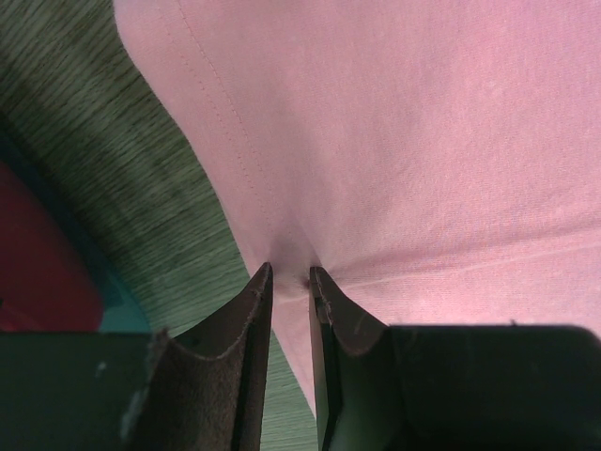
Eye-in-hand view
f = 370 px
Query: At what distance from the camera does pixel (403, 241) appear (centimetres)? Just the number.
Result: 13.9
Query: Distance of pixel (421, 259) from the lens (centimetres)? Just the number.
Result: 14.1
Query: Which is farther out, pixel (260, 142) or pixel (562, 131)?
Result: pixel (260, 142)
Query: I'm wondering how far pixel (260, 142) is from pixel (562, 131). In centimetres, please. Just the number.
Result: 9.8
Query: Is pixel (210, 321) less than 4.1 centimetres away from where the picture was taken? True or false?
Result: false
Query: camera to pixel (254, 330) distance pls
In centimetres, please. Just the number.
Result: 8.5
Query: Does pixel (488, 316) fall at a range of less than 6 centimetres from the camera? True or false?
Result: false
